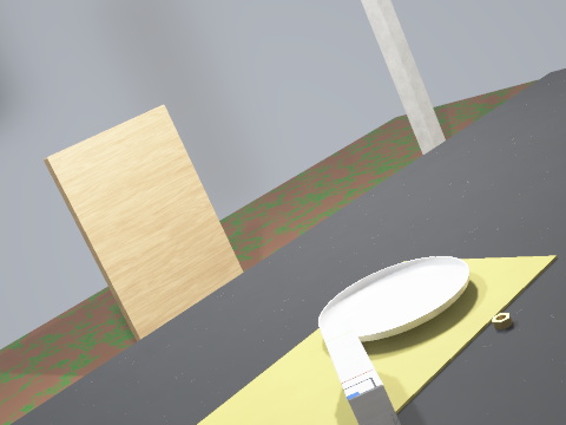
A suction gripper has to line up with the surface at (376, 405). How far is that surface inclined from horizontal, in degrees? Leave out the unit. 90
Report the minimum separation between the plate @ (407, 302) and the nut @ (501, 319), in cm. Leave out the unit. 6
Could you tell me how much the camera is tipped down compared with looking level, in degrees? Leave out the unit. 12
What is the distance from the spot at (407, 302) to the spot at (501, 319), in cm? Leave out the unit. 14
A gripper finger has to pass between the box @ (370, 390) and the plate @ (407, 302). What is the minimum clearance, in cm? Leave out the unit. 3
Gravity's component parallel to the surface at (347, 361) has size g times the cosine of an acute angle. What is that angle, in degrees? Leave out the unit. 90
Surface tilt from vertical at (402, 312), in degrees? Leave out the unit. 90
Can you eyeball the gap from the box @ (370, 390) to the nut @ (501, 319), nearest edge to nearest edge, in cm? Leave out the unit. 12
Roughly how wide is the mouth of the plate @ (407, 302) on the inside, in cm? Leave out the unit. 18
